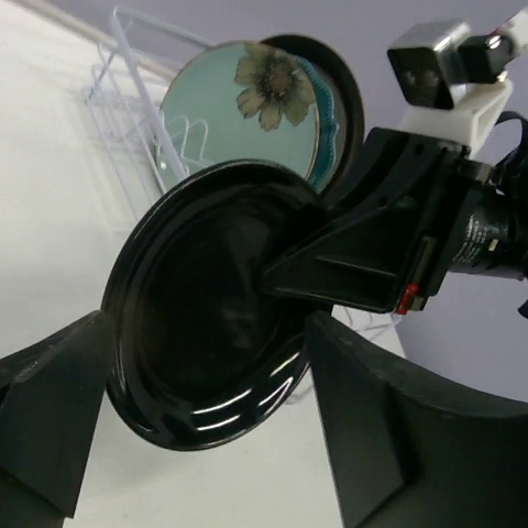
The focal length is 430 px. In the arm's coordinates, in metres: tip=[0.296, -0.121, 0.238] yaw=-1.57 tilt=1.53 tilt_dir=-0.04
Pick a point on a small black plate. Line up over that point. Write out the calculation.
Small black plate: at (210, 356)
Going straight down, the gripper lands at: (117, 370)
Gap right in the image ≈ 0.055 m
Gap up in the image ≈ 0.024 m
Image right, in the arm's axes = (cos(yaw), sin(yaw)) = (cos(-1.57), sin(-1.57)) = (0.001, -1.000)
Image up, in the arm's axes = (-sin(yaw), cos(yaw)) = (1.000, 0.001)
Move = gap right × image right + gap up × image up = 0.055 × (0.001, -1.000) + 0.024 × (1.000, 0.001) = (0.024, -0.055) m
Goal = tip + move = (0.296, -0.121) + (0.024, -0.055) = (0.320, -0.176) m
Length of the move = √(0.024² + (-0.055)²) = 0.060 m
Lined up before moving (within 0.02 m)? 0.060 ≥ 0.02, so no
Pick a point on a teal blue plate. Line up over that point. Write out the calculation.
Teal blue plate: at (244, 101)
Going straight down, the gripper lands at: (117, 370)
Gap right in the image ≈ 0.113 m
Gap up in the image ≈ 0.341 m
Image right, in the arm's axes = (cos(yaw), sin(yaw)) = (cos(-1.57), sin(-1.57)) = (0.001, -1.000)
Image up, in the arm's axes = (-sin(yaw), cos(yaw)) = (1.000, 0.001)
Move = gap right × image right + gap up × image up = 0.113 × (0.001, -1.000) + 0.341 × (1.000, 0.001) = (0.341, -0.113) m
Goal = tip + move = (0.296, -0.121) + (0.341, -0.113) = (0.637, -0.234) m
Length of the move = √(0.341² + (-0.113)²) = 0.359 m
Lined up before moving (within 0.02 m)? 0.359 ≥ 0.02, so no
